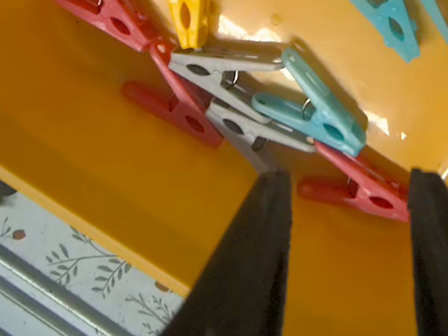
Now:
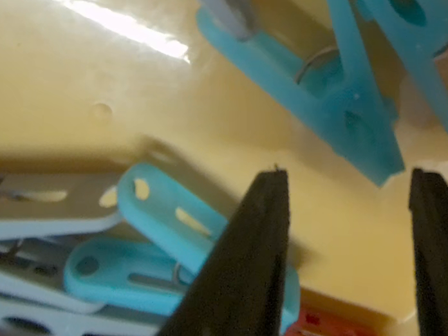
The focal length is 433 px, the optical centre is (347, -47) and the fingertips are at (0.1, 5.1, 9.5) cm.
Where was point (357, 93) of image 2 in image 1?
[394, 8]
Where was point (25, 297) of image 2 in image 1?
[235, 107]
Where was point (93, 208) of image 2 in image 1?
[270, 61]
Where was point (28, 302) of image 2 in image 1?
[236, 111]
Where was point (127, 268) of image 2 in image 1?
[280, 105]
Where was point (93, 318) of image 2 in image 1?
[263, 127]
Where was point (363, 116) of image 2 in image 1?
[397, 21]
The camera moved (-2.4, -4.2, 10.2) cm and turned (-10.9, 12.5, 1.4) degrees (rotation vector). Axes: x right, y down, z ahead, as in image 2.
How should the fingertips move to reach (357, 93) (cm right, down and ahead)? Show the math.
In image 1: (394, 8)
Lens distortion: small
Corrected for the turn = (394, 8) rotated by (10.9, -12.5, -1.4) degrees = (299, -75)
Disparity in y = -75 − 93 = -168 px
Pixels from centre = -75 − (-47) = -28 px
Depth = (focal length × move down − pixels from centre × move ahead) ÷ disparity = (433 × (-4.2) − (-28) × 10.2) ÷ (-168) = (-1818.6 − (-285.6)) ÷ (-168) = -1533 ÷ (-168) = 9.1 cm
Right of the camera = (x − centre x) × depth ÷ focal length = (357 − 347) × 9.1 ÷ 433 = 0.2 cm
Down from the camera = (y − centre y) × depth ÷ focal length = (93 − (-47)) × 9.1 ÷ 433 = 2.9 cm
From the fingertips = (right, down, depth) − fingertips = (0.2, 2.9, 9.1) − (0.1, 5.1, 9.5) = (0.1, -2.2, -0.4) cm
Is that point where the fingertips would close? no
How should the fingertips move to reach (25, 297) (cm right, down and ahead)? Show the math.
In image 1: (235, 107)
Lens distortion: small
Corrected for the turn = (235, 107) rotated by (10.9, -12.5, -1.4) degrees = (138, 31)
Disparity in y = 31 − 297 = -266 px
Pixels from centre = 31 − (-47) = 78 px
Depth = (focal length × move down − pixels from centre × move ahead) ÷ disparity = (433 × (-4.2) − 78 × 10.2) ÷ (-266) = (-1818.6 − 795.6) ÷ (-266) = -2614.2 ÷ (-266) = 9.8 cm
Right of the camera ≈ -7.4 cm
Down from the camera ≈ 7.3 cm
From the fingertips = (right, down, depth) − fingertips = (-7.4, 7.3, 9.8) − (0.1, 5.1, 9.5) = (-7.5, 2.2, 0.3) cm
Is that point where the fingertips would close? no
